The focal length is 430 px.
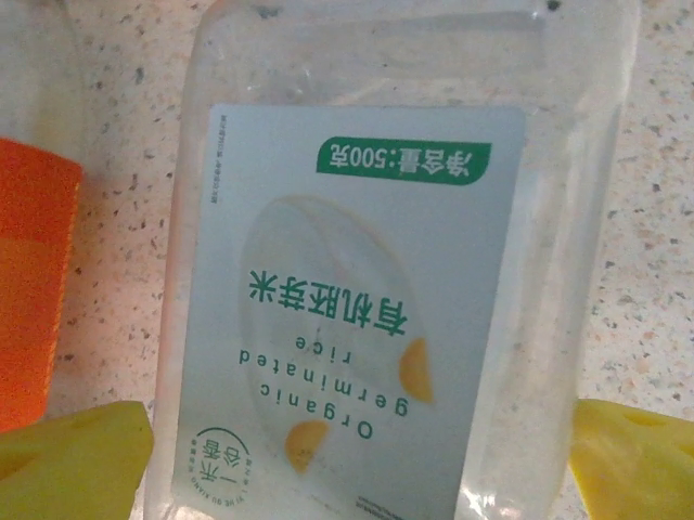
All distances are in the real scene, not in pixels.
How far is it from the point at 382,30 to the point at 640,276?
0.359 ft

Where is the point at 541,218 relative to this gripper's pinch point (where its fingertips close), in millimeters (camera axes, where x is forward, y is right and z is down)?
(37, 58, -49)

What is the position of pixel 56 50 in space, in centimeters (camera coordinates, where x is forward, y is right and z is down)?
(13.9, -9.7, -7.1)

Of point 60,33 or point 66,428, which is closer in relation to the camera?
point 66,428

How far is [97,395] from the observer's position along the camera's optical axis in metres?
0.148

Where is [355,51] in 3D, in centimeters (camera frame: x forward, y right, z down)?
(13.1, 0.2, -6.6)

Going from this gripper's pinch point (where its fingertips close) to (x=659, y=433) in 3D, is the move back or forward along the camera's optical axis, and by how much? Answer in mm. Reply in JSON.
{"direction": "back", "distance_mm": 21}

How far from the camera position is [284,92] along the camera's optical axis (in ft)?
0.439

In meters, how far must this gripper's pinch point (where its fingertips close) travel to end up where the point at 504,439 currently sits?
0.069

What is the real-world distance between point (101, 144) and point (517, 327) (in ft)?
0.488

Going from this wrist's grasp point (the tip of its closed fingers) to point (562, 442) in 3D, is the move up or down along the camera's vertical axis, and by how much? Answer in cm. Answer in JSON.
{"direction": "down", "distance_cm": 2.3}

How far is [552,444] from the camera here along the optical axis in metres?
0.135

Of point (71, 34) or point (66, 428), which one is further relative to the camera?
point (71, 34)

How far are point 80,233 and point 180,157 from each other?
44 mm

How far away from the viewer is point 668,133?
0.410ft

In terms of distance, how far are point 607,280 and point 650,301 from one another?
0.014m

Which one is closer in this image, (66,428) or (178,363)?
(66,428)

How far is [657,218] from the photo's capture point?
0.127 meters

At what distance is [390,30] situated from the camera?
12.9cm

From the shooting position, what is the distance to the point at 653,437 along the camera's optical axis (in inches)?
2.77

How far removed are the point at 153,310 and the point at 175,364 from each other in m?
0.020

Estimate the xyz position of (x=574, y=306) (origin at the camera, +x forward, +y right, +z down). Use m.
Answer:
(0.131, 0.070, 0.013)

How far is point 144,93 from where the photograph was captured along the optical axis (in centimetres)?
13.8

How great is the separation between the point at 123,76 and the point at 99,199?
41mm

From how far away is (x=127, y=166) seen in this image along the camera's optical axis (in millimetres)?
140
